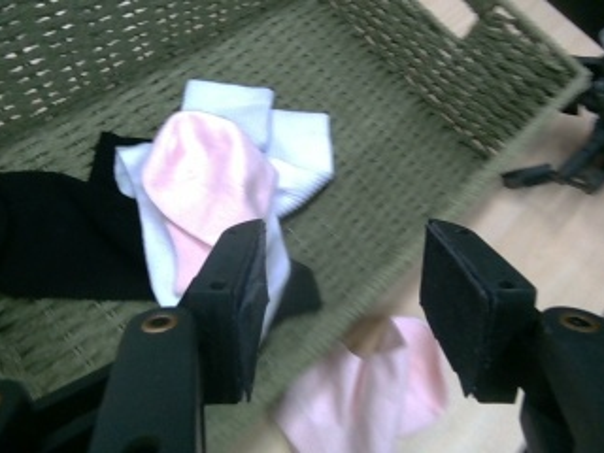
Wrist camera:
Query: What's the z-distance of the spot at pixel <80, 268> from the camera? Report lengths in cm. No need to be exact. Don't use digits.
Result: Twenty-six centimetres.
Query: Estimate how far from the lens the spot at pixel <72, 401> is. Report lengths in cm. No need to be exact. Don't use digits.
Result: Six centimetres.
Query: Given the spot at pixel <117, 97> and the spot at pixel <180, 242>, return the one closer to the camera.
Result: The spot at pixel <180, 242>.
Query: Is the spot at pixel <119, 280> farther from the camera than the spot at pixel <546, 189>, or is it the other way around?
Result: The spot at pixel <546, 189>.
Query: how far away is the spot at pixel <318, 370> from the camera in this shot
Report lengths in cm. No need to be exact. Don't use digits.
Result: Twenty-six centimetres.
